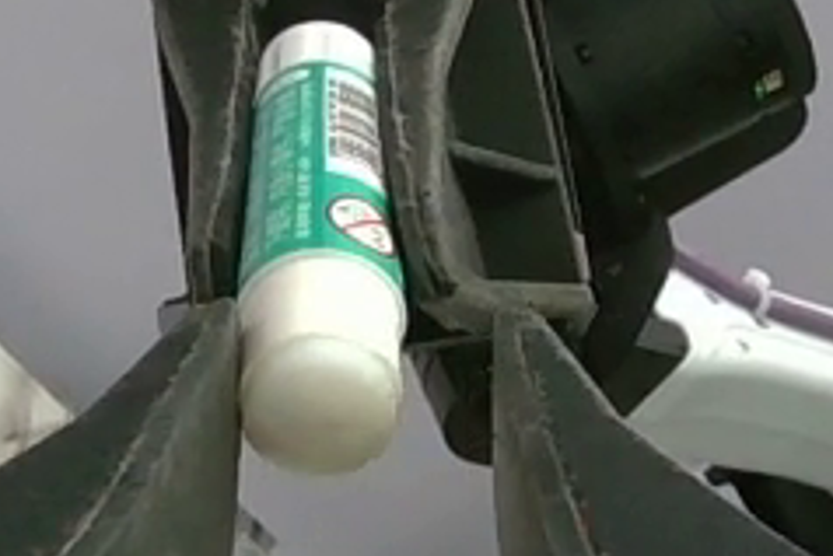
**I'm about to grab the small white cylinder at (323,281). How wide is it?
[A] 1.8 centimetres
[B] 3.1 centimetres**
[A] 1.8 centimetres

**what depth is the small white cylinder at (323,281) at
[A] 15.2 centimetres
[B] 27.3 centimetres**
[A] 15.2 centimetres

